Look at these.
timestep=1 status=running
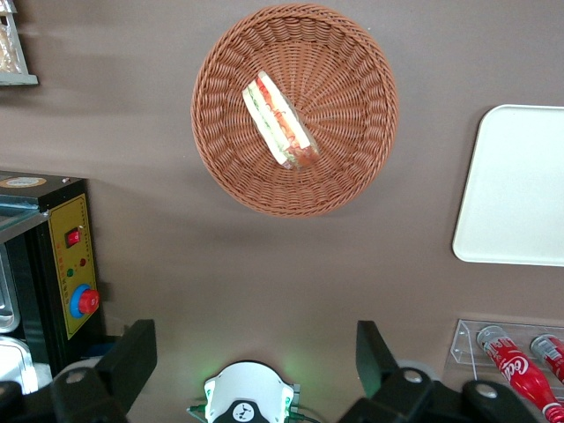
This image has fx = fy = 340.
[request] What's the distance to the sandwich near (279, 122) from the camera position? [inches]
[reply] 17 inches
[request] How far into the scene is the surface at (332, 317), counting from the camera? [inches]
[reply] 26 inches
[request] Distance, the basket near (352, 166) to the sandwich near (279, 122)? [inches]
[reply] 6 inches
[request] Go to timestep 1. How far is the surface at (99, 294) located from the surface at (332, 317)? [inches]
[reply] 18 inches
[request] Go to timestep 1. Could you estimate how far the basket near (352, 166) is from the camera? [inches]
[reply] 21 inches
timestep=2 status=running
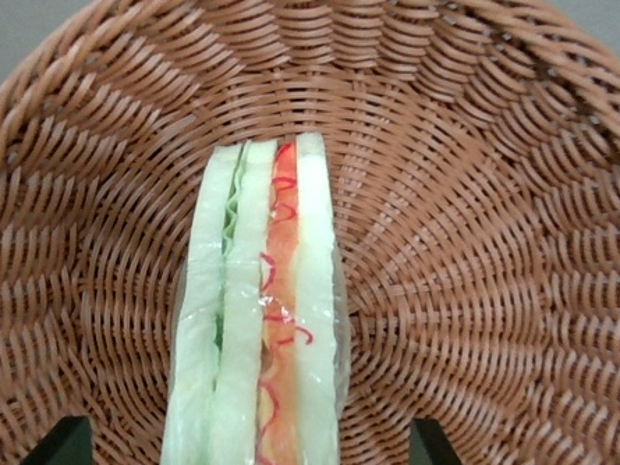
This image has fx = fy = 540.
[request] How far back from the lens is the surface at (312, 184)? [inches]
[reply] 7 inches
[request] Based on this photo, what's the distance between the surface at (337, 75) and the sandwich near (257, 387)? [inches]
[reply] 5 inches
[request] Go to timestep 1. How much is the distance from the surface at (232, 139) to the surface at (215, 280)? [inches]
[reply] 11 inches
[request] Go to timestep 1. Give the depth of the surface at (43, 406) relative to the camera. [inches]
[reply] 4 inches
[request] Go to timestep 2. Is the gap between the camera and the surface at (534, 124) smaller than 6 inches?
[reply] no
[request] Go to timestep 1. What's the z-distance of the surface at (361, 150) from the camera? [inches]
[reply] 21 inches
